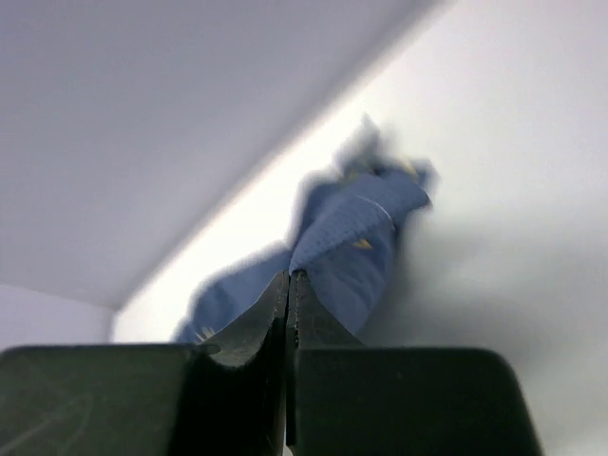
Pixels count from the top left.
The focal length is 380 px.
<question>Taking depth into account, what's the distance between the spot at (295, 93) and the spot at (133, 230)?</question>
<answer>Approx. 424 mm.</answer>
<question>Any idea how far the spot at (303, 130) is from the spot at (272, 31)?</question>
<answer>Approx. 165 mm.</answer>
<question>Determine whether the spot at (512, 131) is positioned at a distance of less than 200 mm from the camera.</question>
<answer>No.</answer>
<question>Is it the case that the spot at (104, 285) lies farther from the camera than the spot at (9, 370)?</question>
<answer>Yes.</answer>
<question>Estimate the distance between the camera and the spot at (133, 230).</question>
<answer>Approx. 748 mm.</answer>
